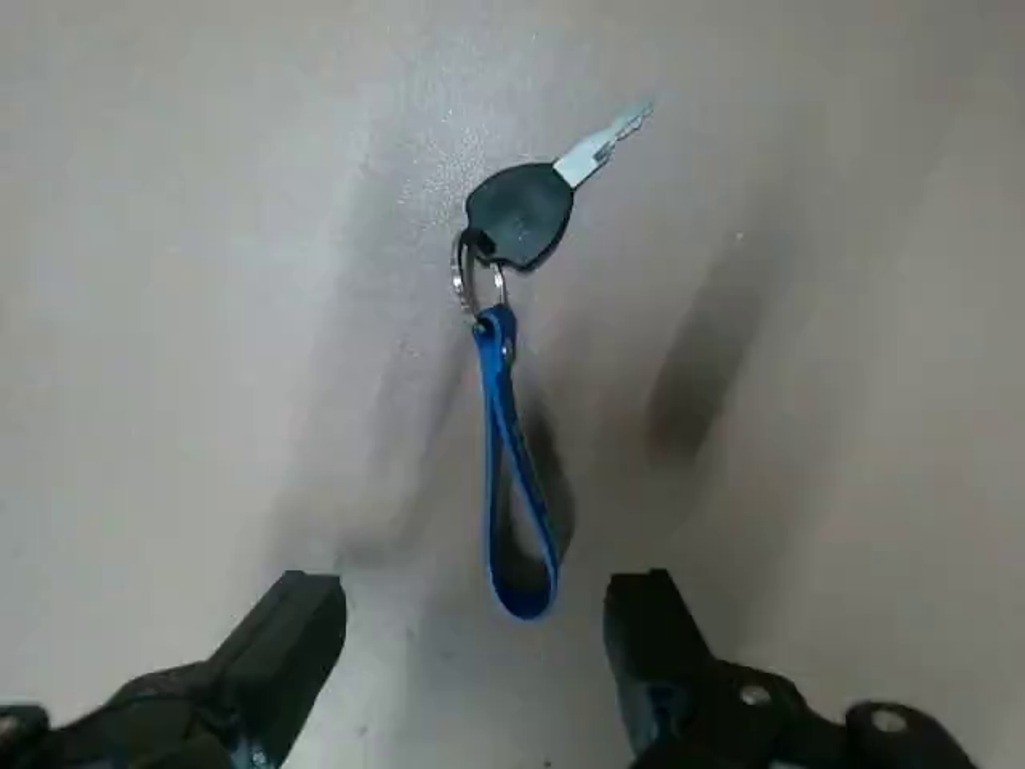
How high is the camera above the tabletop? 7.5 inches
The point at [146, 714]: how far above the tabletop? 4.4 inches
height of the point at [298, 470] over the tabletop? 0.0 inches
